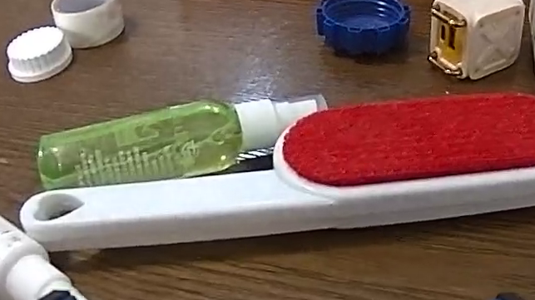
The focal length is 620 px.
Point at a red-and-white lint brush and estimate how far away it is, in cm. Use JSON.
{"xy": [309, 179], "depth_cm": 23.6}
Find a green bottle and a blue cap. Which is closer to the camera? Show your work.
Green bottle: at (151, 144), depth ~ 25.7 cm
Blue cap: at (361, 22), depth ~ 35.9 cm
Depths: 25.7 < 35.9
Closer: green bottle
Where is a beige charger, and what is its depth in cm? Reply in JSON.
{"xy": [476, 31], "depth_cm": 30.5}
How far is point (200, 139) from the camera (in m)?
0.261
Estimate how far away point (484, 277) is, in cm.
22.7
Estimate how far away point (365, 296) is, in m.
0.225
